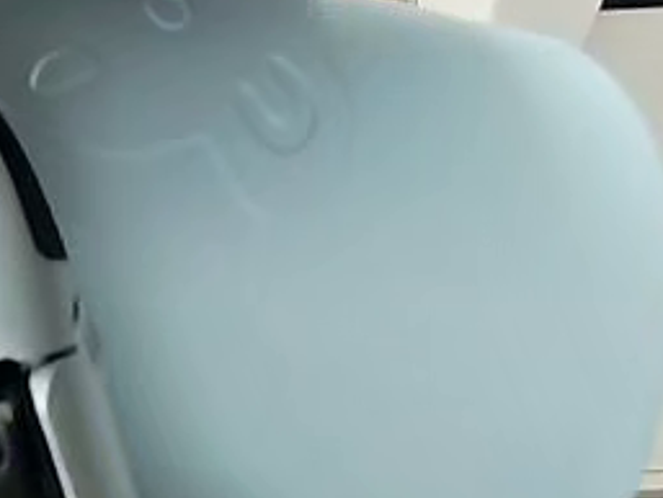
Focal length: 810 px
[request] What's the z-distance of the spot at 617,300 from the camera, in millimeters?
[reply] Roughly 108 millimeters
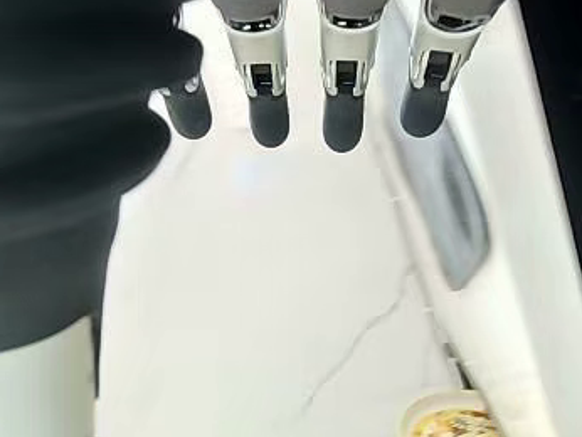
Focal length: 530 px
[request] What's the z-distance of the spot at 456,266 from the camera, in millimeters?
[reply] Roughly 402 millimeters
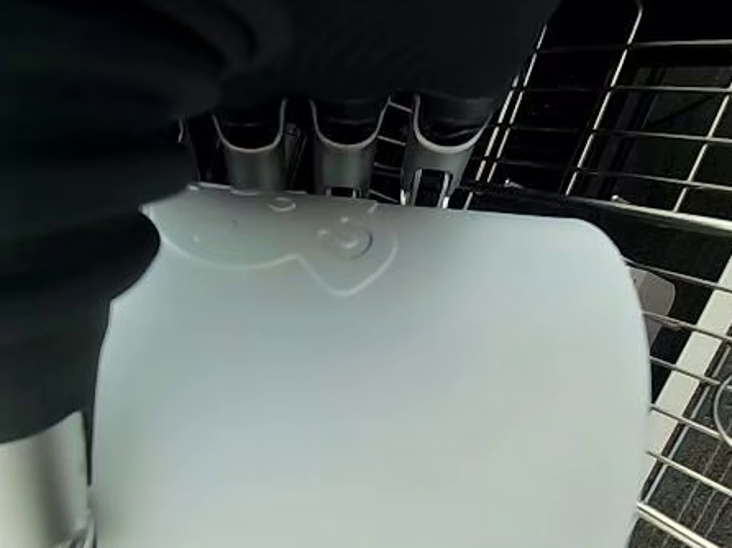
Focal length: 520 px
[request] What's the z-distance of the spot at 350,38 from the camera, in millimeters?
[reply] Roughly 70 millimeters
